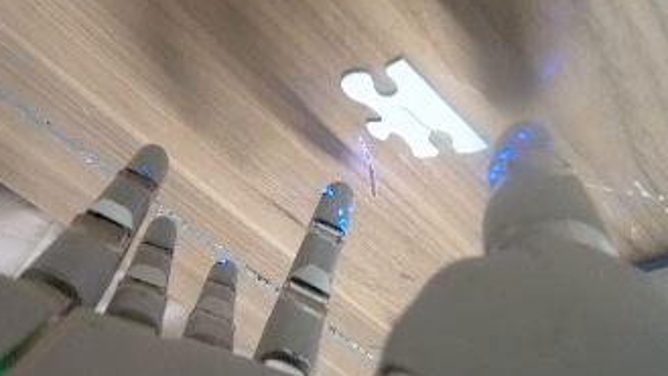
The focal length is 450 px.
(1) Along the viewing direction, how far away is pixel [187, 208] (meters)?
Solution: Approximately 0.309 meters.
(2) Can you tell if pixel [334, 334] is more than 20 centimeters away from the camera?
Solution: Yes.
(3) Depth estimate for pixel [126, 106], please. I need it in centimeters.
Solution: Approximately 23.7 centimeters.
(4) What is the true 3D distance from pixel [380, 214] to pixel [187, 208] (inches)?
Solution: ~6.0 inches
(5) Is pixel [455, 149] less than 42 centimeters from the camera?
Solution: Yes.
